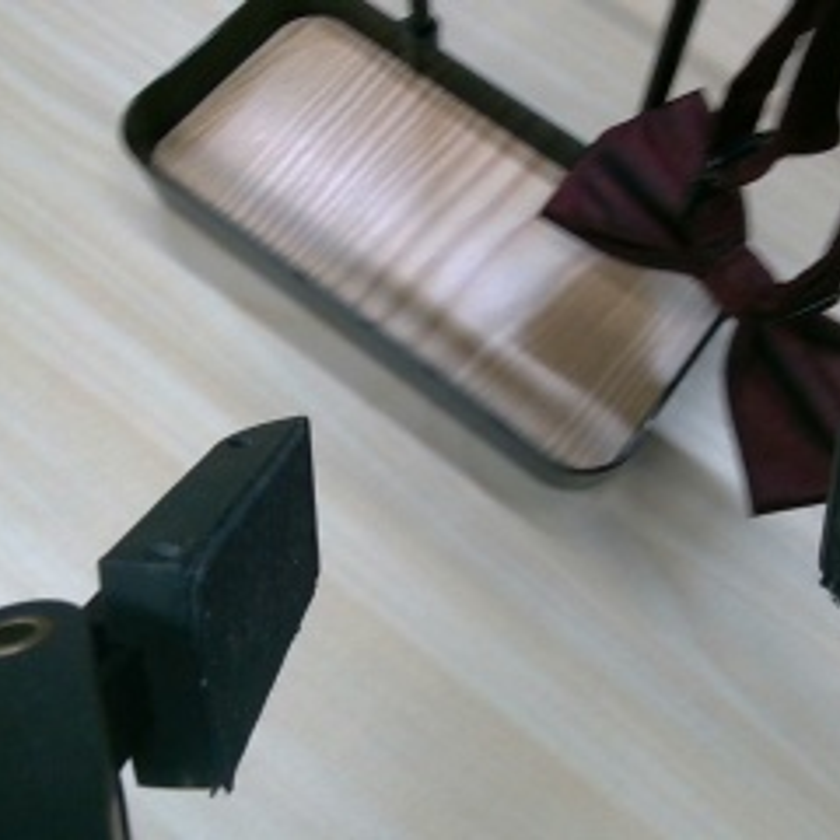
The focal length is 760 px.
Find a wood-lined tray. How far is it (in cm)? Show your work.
Location: (362, 166)
Edge pixels: (202, 46), (670, 390)
Apparent size = √((670 - 202)² + (390 - 46)²) = 581 px
Real size ≈ 20.1 cm
Distance from the camera = focal length · real size / apparent size = 760 · 20.1 / 581 = 26.3 cm
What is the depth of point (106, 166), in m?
0.276
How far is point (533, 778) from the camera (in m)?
0.223
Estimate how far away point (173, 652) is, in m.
0.067
